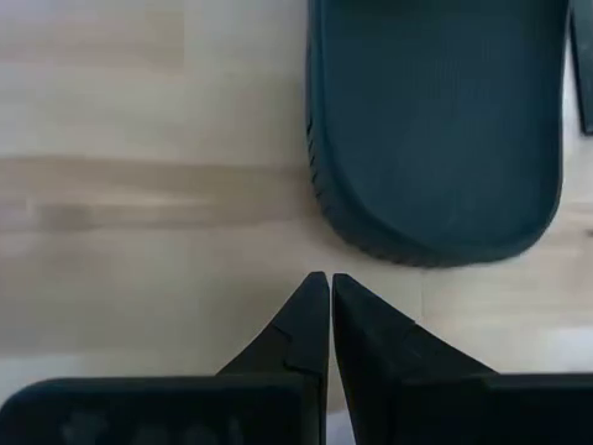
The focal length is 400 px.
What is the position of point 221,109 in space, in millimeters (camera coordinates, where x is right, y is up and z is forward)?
(-25, 37, 133)

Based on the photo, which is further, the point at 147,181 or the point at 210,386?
the point at 147,181

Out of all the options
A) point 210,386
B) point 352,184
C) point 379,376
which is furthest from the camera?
point 352,184

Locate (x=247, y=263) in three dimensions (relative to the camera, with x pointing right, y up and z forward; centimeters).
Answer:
(-1.5, -1.3, 12.8)

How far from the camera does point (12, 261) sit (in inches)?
4.70

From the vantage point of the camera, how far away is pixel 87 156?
0.412 feet

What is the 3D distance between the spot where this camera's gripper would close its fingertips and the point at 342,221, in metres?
0.022

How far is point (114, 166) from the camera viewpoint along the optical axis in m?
0.126

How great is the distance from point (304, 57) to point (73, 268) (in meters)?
0.101

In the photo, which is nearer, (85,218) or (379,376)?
(379,376)

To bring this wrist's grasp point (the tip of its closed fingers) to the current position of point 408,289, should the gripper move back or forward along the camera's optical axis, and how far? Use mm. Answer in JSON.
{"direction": "forward", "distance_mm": 24}

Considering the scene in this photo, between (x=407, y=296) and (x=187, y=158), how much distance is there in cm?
8.5

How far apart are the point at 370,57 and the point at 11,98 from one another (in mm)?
112

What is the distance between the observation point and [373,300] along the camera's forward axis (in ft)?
0.282

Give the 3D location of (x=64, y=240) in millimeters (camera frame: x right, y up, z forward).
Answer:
(-70, -5, 122)

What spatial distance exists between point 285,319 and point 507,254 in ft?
0.281

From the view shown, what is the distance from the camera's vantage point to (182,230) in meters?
0.126

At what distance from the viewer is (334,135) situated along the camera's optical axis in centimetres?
11.7

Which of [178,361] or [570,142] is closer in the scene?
[178,361]

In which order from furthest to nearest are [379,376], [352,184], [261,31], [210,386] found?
1. [261,31]
2. [352,184]
3. [379,376]
4. [210,386]

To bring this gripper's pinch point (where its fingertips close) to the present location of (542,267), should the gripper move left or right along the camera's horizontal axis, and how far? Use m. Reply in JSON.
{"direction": "right", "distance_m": 0.075}

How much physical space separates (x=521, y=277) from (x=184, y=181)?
119mm

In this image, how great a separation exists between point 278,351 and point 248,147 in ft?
0.273

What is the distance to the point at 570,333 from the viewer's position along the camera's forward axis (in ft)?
0.454

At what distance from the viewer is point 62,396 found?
0.034m

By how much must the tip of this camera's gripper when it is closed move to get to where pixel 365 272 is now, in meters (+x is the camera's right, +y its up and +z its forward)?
(0.010, 0.002, 0.023)

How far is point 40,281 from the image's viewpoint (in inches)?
4.71
